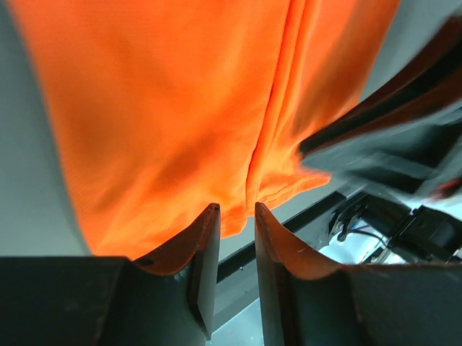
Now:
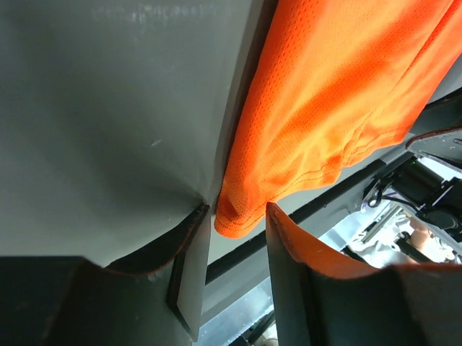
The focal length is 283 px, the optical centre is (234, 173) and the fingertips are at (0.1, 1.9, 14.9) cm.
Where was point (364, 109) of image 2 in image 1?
[229, 169]
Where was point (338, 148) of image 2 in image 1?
[235, 201]
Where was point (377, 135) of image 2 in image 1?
[292, 181]
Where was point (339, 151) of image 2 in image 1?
[240, 203]
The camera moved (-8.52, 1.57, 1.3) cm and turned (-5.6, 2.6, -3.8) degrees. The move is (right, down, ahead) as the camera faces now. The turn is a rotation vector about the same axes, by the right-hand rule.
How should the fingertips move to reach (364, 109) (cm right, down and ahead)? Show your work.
Match in image 1: (229, 169)
Lens distortion: small
With the camera's turn undone = (229, 169) rotated by (5.6, -2.6, 3.8) degrees = (217, 140)
Parallax in x = 217 - 364 = -147 px
Pixels from centre = 217 - 234 = -17 px
Depth = (focal length * move right - pixels from centre * move ahead) / parallax = (283 * (-8.52) - (-17) * 1.3) / (-147) = (-2411.16 - (-22.1)) / (-147) = -2389.06 / (-147) = 16.3 cm
Right of the camera = (x - centre x) * depth / focal length = (364 - 234) * 16.3 / 283 = 7.5 cm
Down from the camera = (y - centre y) * depth / focal length = (109 - 173) * 16.3 / 283 = -3.7 cm
Offset = (right, down, depth) - fingertips = (7.5, -3.7, 16.3) - (0.1, 1.9, 14.9) = (7.4, -5.6, 1.4) cm
If I closed now, would that point be between the fingertips? no
